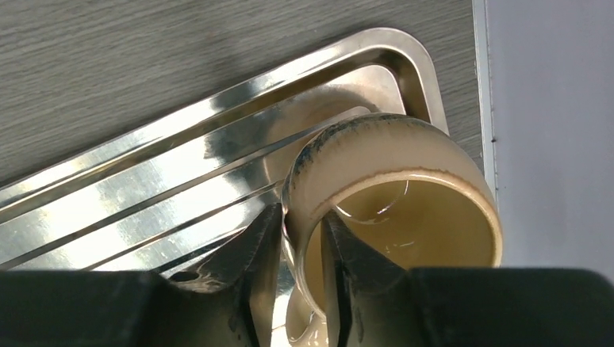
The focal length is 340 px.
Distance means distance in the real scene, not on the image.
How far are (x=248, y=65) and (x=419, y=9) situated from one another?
4.12 inches

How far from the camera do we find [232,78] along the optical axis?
191 millimetres

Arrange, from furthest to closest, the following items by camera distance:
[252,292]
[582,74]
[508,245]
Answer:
[508,245] → [582,74] → [252,292]

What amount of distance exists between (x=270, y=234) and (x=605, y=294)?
3.33 inches

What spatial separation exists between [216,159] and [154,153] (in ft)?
0.112

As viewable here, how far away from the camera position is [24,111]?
0.574ft

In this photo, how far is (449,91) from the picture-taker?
221 mm

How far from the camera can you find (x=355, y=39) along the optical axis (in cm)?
18.8

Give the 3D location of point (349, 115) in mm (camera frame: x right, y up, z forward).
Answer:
(26, 36, 211)

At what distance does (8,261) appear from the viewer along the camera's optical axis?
0.648 feet

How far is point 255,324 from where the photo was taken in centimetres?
7.1

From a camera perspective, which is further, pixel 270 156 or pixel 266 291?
pixel 270 156

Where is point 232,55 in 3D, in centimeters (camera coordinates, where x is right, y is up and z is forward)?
(-4.1, 6.4, 18.7)

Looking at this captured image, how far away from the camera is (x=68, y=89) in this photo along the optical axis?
17.6cm

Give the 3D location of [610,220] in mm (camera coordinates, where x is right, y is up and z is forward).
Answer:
(172, -27, 193)

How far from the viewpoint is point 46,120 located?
0.178 metres

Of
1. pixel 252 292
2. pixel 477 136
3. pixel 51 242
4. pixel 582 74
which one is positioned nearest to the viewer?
pixel 252 292

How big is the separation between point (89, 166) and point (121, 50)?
0.211ft

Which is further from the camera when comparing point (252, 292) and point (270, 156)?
point (270, 156)

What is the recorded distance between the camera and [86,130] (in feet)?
0.604

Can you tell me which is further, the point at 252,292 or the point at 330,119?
the point at 330,119

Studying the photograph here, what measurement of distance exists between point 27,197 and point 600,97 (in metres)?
0.305
